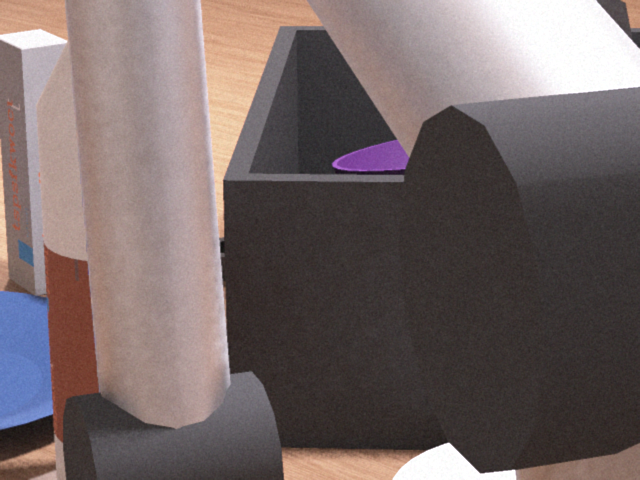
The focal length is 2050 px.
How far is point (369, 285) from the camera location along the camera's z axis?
1.213 m

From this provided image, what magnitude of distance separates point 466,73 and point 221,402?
1.599 ft

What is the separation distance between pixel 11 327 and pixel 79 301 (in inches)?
12.08

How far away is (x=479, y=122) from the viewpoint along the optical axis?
42.5 cm

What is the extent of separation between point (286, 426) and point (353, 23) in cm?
72.8

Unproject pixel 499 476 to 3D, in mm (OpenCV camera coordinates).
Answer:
(104, 137, 1194)

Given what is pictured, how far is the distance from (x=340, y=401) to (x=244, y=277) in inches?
3.81

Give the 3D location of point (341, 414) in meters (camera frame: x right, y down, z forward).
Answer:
(0.013, 0.105, 1.241)

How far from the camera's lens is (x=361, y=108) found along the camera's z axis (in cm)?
157.8

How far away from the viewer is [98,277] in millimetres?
940

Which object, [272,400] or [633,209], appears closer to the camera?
[633,209]

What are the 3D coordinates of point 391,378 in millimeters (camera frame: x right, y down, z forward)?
(43, 83, 1231)

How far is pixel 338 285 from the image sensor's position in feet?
3.984

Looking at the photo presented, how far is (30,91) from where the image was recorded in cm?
145.6

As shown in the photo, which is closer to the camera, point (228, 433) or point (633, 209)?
point (633, 209)

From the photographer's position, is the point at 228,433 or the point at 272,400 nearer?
the point at 228,433

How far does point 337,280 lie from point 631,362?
0.799 m

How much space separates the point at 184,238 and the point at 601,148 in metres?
0.521

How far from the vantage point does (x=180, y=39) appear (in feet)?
3.020

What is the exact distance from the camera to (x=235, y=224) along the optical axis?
47.49 inches

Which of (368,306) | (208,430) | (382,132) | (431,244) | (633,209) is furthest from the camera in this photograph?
(382,132)

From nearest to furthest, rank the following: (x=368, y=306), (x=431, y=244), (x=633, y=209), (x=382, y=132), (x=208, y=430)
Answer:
(x=633, y=209)
(x=431, y=244)
(x=208, y=430)
(x=368, y=306)
(x=382, y=132)

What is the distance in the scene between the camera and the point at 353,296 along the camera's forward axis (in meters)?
1.216
